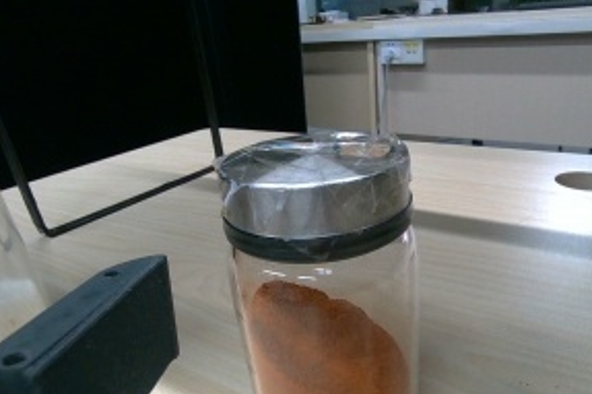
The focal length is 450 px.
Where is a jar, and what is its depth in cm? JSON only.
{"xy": [316, 194], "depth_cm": 14.6}
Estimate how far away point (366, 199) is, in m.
0.150
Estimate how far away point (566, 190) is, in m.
0.513
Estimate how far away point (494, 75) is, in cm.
159.1
